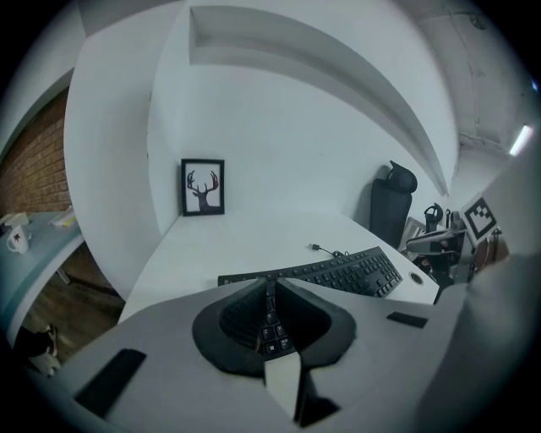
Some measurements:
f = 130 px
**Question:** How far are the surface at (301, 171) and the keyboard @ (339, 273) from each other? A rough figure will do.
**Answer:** Approximately 430 mm.

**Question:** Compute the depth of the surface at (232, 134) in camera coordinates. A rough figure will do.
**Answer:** Approximately 395 mm.

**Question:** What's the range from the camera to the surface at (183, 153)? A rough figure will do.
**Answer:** Approximately 368 mm.

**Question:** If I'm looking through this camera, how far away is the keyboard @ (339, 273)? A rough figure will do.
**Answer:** Approximately 229 mm.

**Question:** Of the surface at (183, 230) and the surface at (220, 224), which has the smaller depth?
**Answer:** The surface at (183, 230).

